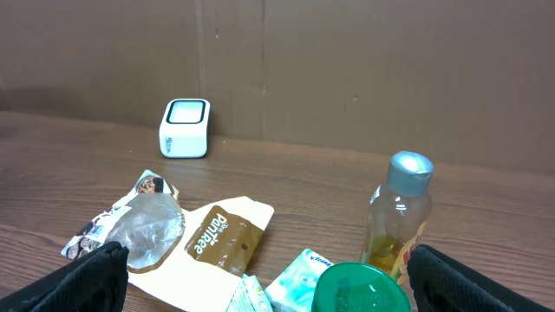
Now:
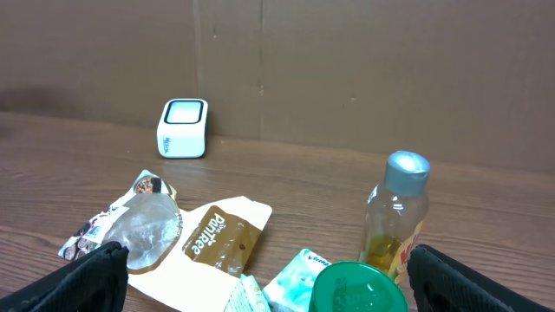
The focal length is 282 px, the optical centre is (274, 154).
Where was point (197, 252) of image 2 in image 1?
[199, 251]
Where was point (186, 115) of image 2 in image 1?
[188, 115]
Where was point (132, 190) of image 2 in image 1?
[134, 190]
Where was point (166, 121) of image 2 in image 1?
[168, 121]
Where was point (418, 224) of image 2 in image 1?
[421, 224]
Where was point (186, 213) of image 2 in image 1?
[189, 213]
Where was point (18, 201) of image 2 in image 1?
[21, 200]
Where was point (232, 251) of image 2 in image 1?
[235, 251]
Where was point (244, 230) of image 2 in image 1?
[246, 230]
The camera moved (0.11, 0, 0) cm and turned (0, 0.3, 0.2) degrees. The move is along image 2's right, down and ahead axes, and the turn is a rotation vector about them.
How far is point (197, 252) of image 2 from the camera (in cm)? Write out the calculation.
Same point in image 1: (199, 251)
Lens distortion: small
Corrected for the turn = (199, 251) rotated by (0, -0.3, -0.2) degrees = (198, 251)
Parallax in x = 198 − 197 = 1 px, too small to triangulate
Depth by eye ≈ 27.6 cm
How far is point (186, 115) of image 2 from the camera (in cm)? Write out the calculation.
Same point in image 1: (188, 115)
Lens distortion: small
Corrected for the turn = (188, 115) rotated by (0, -0.3, -0.2) degrees = (186, 115)
Parallax in x = 186 − 186 = 0 px, too small to triangulate
Depth by eye ≈ 56.5 cm
